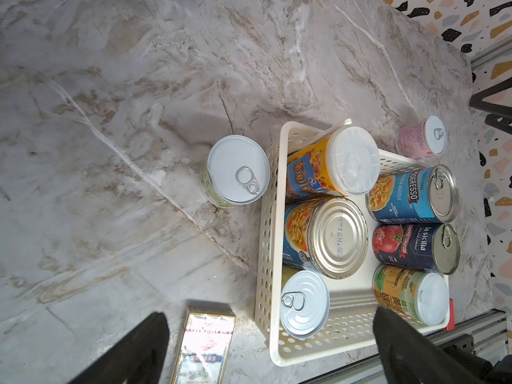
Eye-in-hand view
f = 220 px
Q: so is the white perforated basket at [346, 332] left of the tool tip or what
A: No
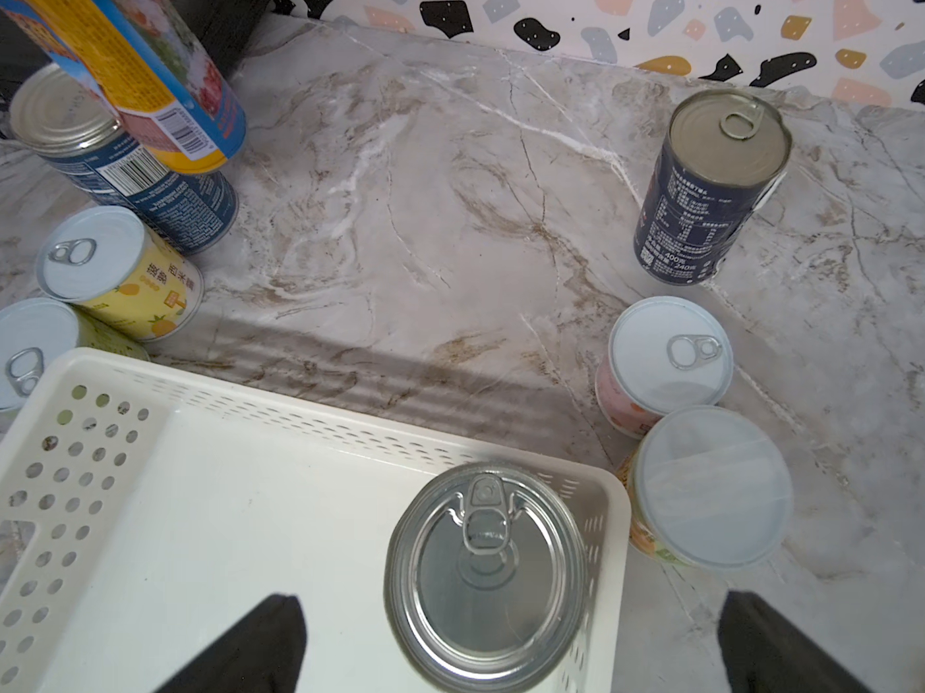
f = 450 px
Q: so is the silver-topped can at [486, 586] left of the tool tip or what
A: Yes
